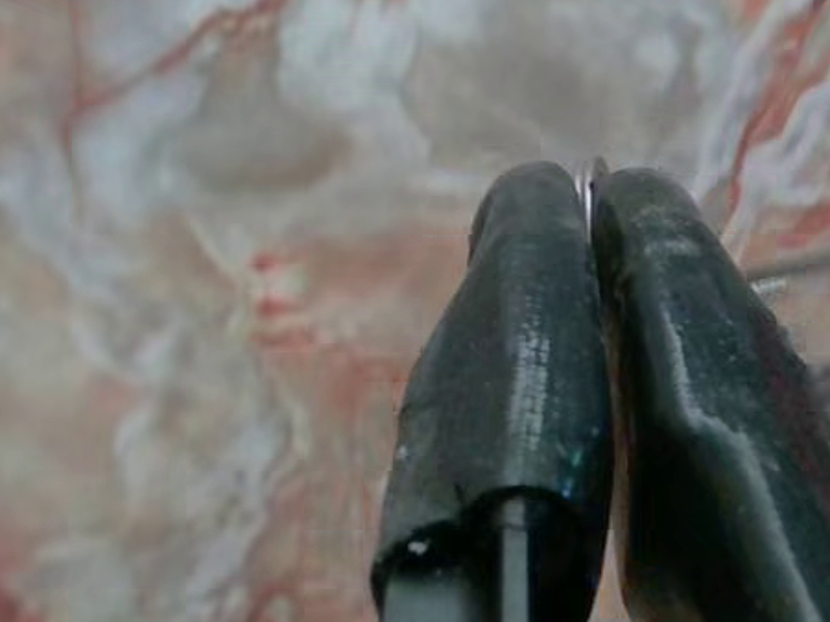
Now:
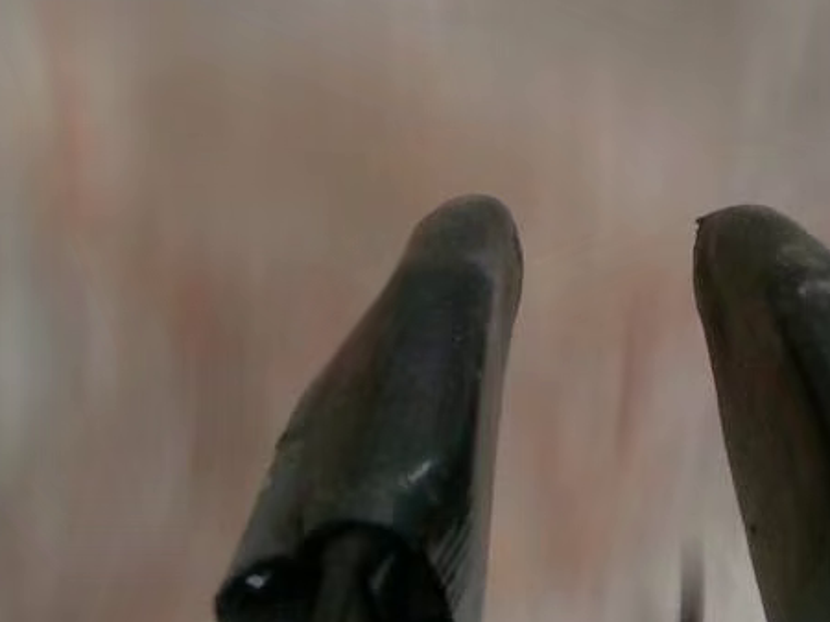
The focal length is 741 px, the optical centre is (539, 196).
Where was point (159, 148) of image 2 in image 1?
[290, 212]
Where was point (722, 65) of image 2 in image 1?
[562, 75]
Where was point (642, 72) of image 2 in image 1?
[519, 94]
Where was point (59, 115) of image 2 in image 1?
[242, 207]
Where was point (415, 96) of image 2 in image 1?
[405, 145]
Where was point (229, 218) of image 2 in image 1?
[333, 243]
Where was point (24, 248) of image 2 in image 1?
[239, 289]
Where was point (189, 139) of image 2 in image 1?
[302, 202]
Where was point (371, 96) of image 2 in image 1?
[383, 152]
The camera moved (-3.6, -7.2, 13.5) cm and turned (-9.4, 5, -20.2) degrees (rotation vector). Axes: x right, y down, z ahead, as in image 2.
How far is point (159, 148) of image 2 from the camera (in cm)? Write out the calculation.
Same point in image 1: (290, 212)
Lens distortion: small
With the camera's turn undone = (290, 212) rotated by (9.4, -5, 20.2) degrees = (243, -13)
Shift in y = -13 - 148 = -161 px
Pixels from centre = -13 - 196 = -209 px
Depth = (focal length * move down - pixels from centre * move ahead) / shift = (741 * (-7.2) - (-209) * 13.5) / (-161) = (-5335.2 - (-2821.5)) / (-161) = -2513.7 / (-161) = 15.6 cm
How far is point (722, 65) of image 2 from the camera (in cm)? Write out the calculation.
Same point in image 1: (562, 75)
Lens distortion: small
With the camera's turn undone = (562, 75) rotated by (9.4, -5, 20.2) degrees = (562, -47)
Shift in x = 562 - 722 = -160 px
Pixels from centre = 562 - 539 = 23 px
Depth = (focal length * move right - pixels from centre * move ahead) / shift = (741 * (-3.6) - 23 * 13.5) / (-160) = (-2667.6 - 310.5) / (-160) = -2978.1 / (-160) = 18.6 cm
